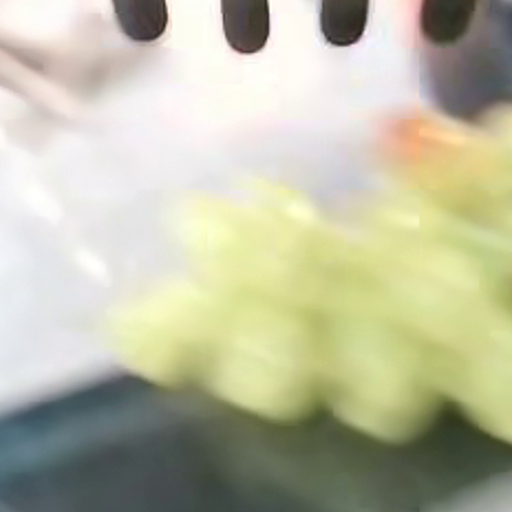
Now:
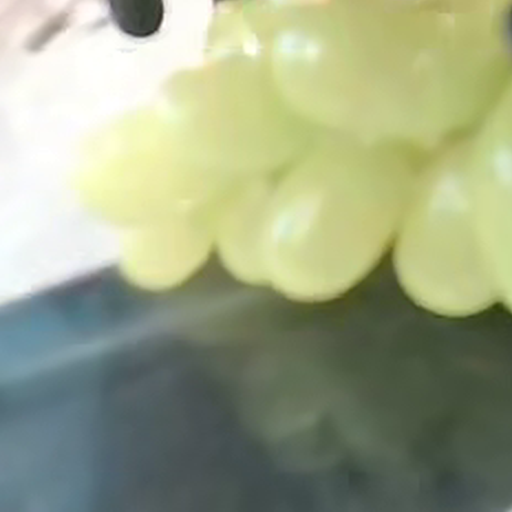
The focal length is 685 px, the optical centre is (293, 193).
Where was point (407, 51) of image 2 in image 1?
[377, 302]
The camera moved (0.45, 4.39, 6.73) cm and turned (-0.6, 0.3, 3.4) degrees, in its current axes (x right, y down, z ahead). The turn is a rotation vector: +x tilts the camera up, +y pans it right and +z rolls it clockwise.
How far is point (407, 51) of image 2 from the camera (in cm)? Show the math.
Match in image 1: (377, 302)
Lens distortion: small
With the camera's turn undone = (377, 302) rotated by (0.6, -0.3, -3.4) degrees = (379, 290)
Shift in y = 290 - 51 = 239 px
Pixels from centre = 290 - 193 = 97 px
Depth = (focal length * move down - pixels from centre * move ahead) / shift = (685 * 4.39 - 97 * 6.73) / 239 = (3007.15 - 652.81) / 239 = 2354.34 / 239 = 9.9 cm
